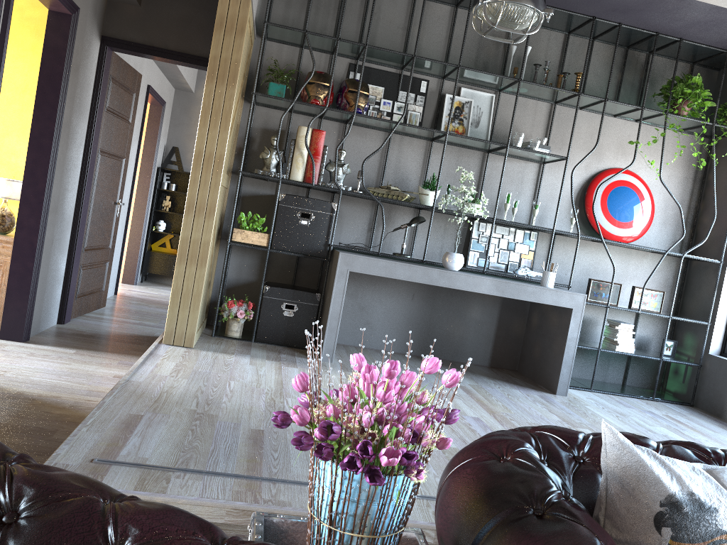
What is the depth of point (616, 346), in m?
5.926
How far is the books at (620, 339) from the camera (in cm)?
595.3
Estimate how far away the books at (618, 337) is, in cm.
595.0
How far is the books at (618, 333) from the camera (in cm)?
595.6
